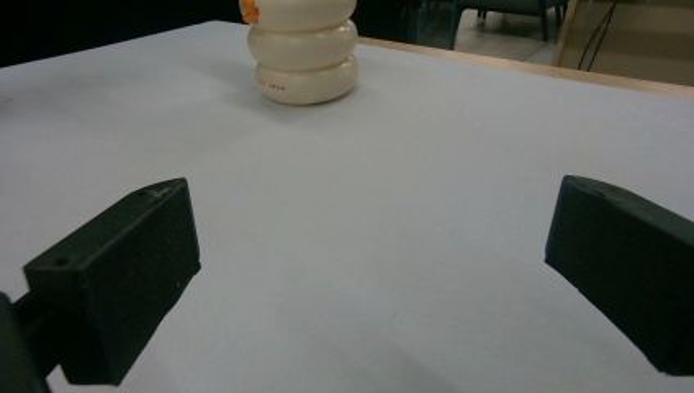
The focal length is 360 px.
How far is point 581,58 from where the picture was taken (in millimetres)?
1279

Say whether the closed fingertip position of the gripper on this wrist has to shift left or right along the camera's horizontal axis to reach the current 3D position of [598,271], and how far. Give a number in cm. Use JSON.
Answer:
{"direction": "right", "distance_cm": 4.5}

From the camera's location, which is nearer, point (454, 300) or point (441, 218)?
point (454, 300)

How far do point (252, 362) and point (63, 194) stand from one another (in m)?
0.196

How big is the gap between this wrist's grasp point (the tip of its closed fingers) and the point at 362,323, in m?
0.061

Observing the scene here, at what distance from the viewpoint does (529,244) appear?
0.592 feet

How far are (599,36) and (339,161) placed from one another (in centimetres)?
141.6

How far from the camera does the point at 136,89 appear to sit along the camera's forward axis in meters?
0.396

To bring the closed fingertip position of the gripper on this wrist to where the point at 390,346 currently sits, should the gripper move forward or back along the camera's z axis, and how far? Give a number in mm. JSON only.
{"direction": "forward", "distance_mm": 29}

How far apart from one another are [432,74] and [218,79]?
24.2 centimetres

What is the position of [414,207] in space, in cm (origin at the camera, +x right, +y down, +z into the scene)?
(4.0, 0.7, 21.0)

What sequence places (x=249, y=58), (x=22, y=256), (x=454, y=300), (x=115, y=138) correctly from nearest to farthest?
(x=454, y=300) < (x=22, y=256) < (x=115, y=138) < (x=249, y=58)

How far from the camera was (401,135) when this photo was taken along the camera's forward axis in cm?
28.1

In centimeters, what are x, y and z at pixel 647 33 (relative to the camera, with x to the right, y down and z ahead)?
(97.4, -52.6, 114.5)

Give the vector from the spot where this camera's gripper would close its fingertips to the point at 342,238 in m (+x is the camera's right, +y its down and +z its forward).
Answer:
(-0.011, 0.016, 0.080)

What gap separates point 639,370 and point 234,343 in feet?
0.503

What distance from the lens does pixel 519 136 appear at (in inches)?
10.60

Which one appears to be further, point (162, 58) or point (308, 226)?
point (162, 58)

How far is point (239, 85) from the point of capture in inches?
15.27

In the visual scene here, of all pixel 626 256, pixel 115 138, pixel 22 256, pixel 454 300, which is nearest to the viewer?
pixel 626 256

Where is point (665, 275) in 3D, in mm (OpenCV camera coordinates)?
(55, 14, 61)

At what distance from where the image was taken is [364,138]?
0.920ft

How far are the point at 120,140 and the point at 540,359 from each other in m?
0.331

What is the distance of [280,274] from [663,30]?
4.958ft

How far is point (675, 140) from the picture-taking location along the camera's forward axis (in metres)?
0.253

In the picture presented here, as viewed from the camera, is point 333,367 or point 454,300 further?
point 454,300

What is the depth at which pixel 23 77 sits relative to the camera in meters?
0.444
